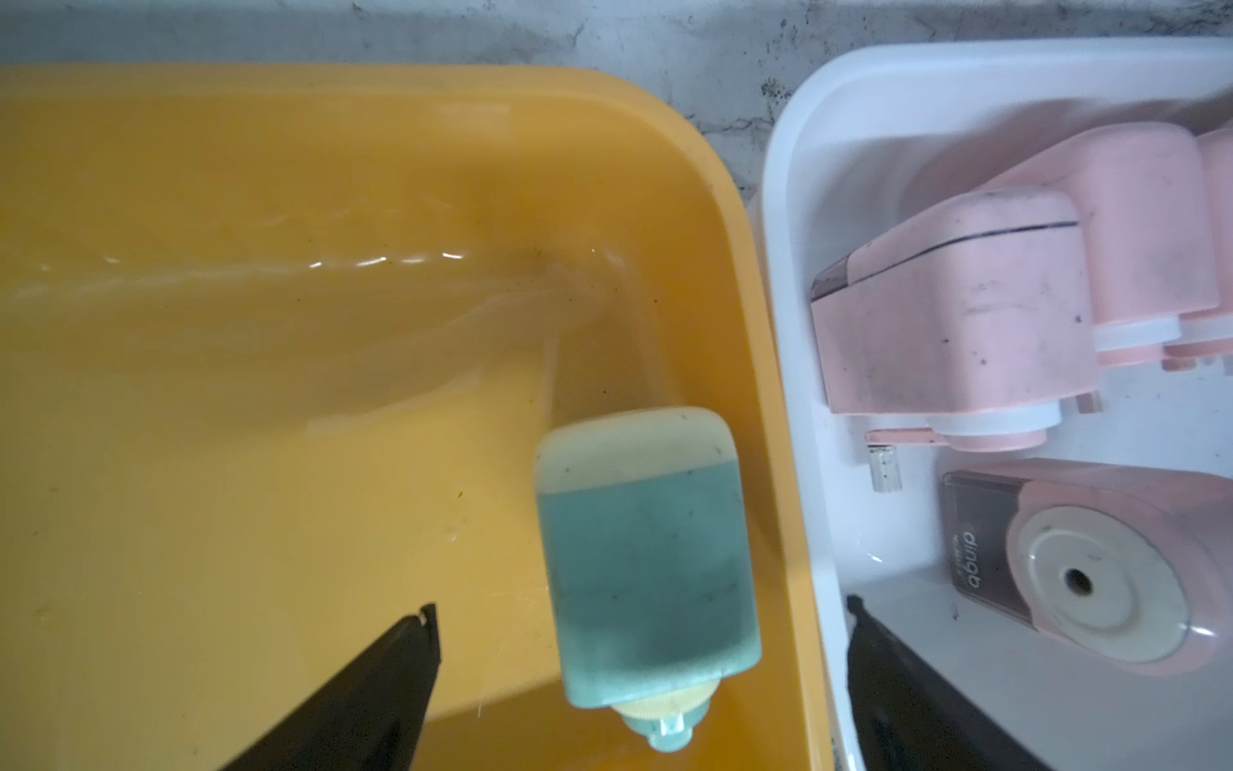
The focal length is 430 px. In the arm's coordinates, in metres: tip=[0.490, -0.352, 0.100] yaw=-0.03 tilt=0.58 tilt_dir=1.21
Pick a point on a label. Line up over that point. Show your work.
Label: pixel (970, 561)
Where the gripper would land: (625, 623)
Gap right in the picture: about 0.166 m
Gap up in the picture: about -0.013 m (as if seen from straight overhead; perspective puts the point's pixel above the landing spot)
Picture right, in the arm's axes = (cos(yaw), sin(yaw)) = (cos(-0.03), sin(-0.03)) = (1.000, -0.030)
Picture up, in the arm's axes = (-sin(yaw), cos(yaw)) = (0.030, 1.000)
Move = gap right * picture right + gap up * picture up = 0.166 * (1.000, -0.030) + (-0.013) * (0.030, 1.000) = (0.166, -0.018) m
Goal = tip + move = (0.490, -0.352) + (0.166, -0.018) = (0.656, -0.370) m
Length of the move = sqrt(0.166^2 + (-0.018)^2) = 0.167 m
Lined up before the move (within 0.02 m)? 0.167 >= 0.02, so no
